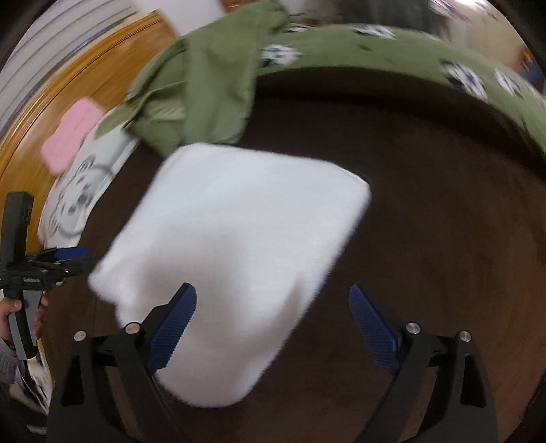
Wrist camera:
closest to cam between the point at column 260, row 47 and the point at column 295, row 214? the point at column 295, row 214
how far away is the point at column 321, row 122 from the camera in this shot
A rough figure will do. about 344 millimetres
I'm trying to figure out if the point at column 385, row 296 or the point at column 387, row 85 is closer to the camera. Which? the point at column 385, row 296
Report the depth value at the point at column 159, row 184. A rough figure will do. about 250 millimetres
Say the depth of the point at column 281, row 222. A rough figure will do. about 210 millimetres
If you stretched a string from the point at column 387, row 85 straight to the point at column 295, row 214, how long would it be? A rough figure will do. about 314 millimetres
